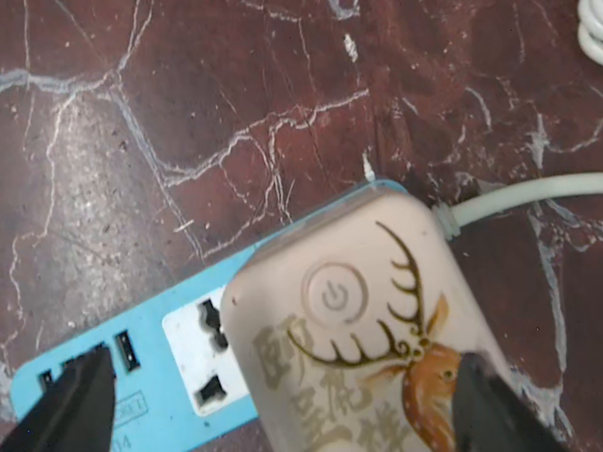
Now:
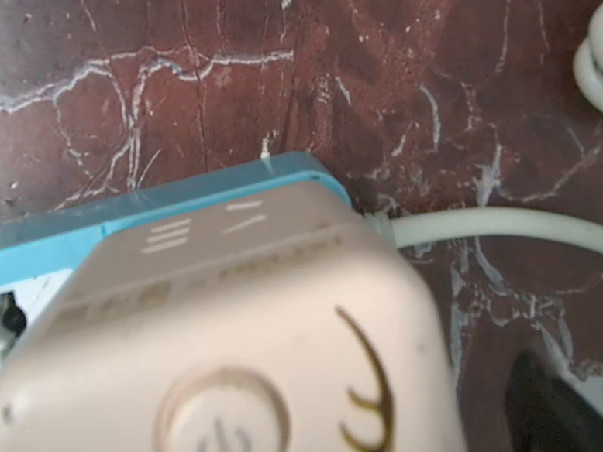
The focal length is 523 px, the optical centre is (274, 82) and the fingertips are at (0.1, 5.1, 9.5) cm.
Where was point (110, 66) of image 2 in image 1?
[250, 132]
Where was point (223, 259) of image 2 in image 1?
[321, 221]
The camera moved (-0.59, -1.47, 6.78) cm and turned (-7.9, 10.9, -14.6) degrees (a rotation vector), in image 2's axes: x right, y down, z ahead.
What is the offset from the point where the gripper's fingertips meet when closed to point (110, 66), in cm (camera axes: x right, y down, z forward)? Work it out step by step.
In image 1: (250, 132)
Lens distortion: small
With the camera's turn undone = (250, 132) rotated by (7.9, -10.9, 14.6) degrees = (146, 40)
Disparity in x = 146 - 110 = 36 px
Pixels from centre = 146 - 274 = -128 px
Depth = (focal length * move right - pixels from centre * move ahead) / disparity = (523 * (-0.59) - (-128) * 6.78) / 36 = (-308.57 - (-867.84)) / 36 = 559.27 / 36 = 15.5 cm
Right of the camera = (x - centre x) * depth / focal length = (110 - 274) * 15.5 / 523 = -4.9 cm
Down from the camera = (y - centre y) * depth / focal length = (66 - 82) * 15.5 / 523 = -0.5 cm
Offset = (right, down, depth) - fingertips = (-4.9, -0.5, 15.5) - (0.1, 5.1, 9.5) = (-5.0, -5.6, 6.0) cm
Between the fingers? no
